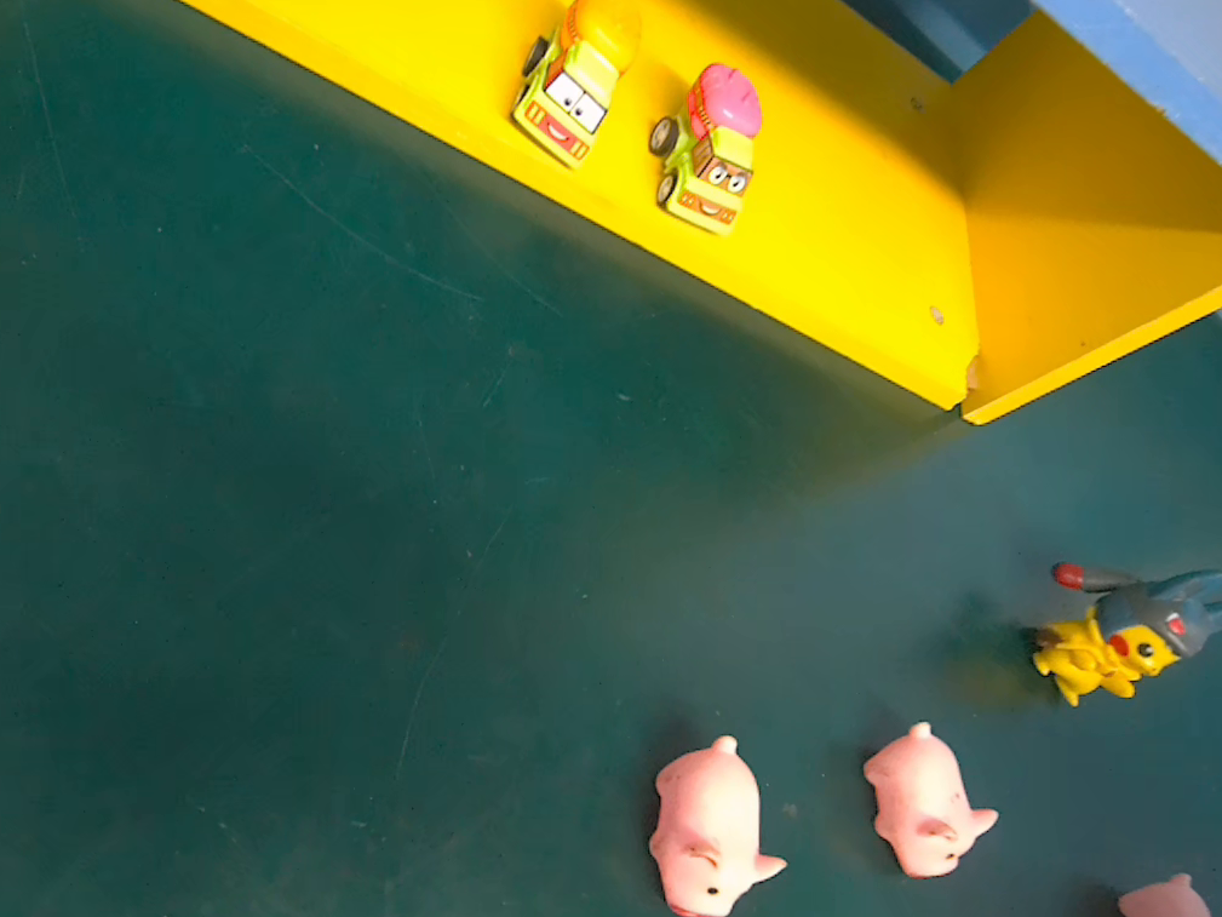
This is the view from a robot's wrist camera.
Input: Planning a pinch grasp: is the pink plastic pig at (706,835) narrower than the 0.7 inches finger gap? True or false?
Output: False
